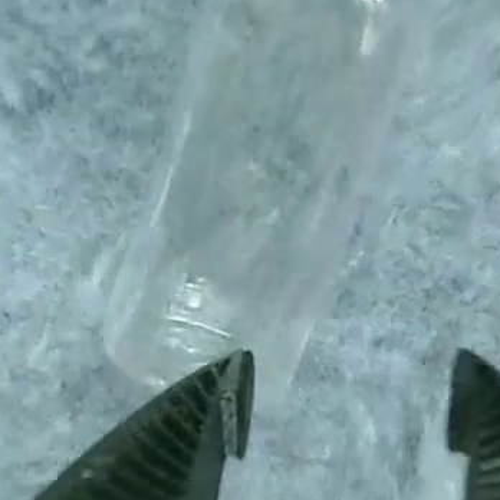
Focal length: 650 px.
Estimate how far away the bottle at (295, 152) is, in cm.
15.1
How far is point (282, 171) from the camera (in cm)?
15.3
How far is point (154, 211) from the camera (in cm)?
15.3
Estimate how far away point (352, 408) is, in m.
0.160
